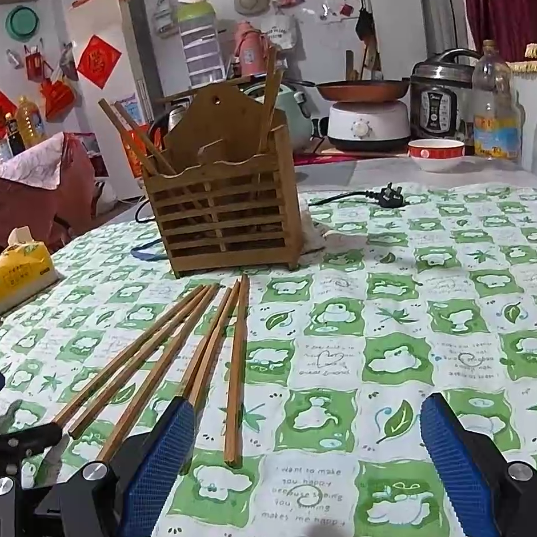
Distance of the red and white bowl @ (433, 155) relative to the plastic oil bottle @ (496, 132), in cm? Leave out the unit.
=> 16.3
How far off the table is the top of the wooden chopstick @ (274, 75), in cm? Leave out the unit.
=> 18.4
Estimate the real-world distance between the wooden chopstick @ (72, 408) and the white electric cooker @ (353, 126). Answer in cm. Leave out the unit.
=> 84.1
